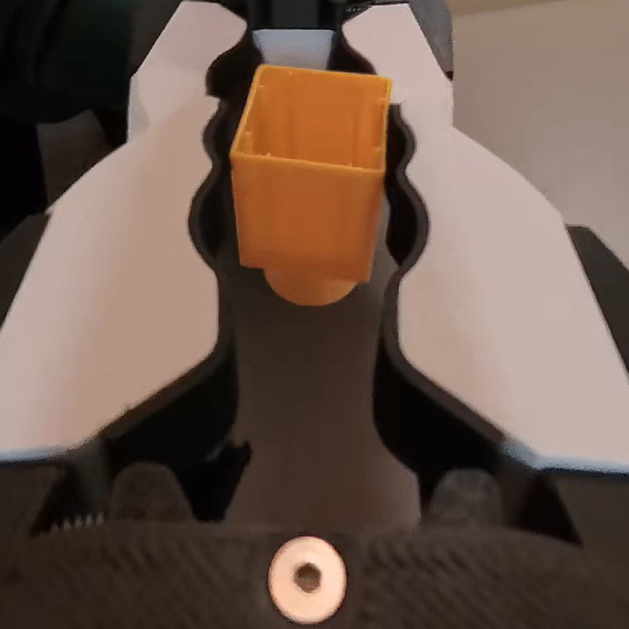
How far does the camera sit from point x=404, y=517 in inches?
From the lens, point x=404, y=517 is about 8.7 in away.
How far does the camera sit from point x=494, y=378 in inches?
From the lens, point x=494, y=378 is about 3.0 in away.
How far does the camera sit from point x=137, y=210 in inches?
From the lens, point x=137, y=210 is about 3.7 in away.
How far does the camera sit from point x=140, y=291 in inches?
From the lens, point x=140, y=291 is about 3.3 in away.
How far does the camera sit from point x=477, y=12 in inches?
From the lens, point x=477, y=12 is about 15.2 in away.
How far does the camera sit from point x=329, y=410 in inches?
From the lens, point x=329, y=410 is about 9.7 in away.
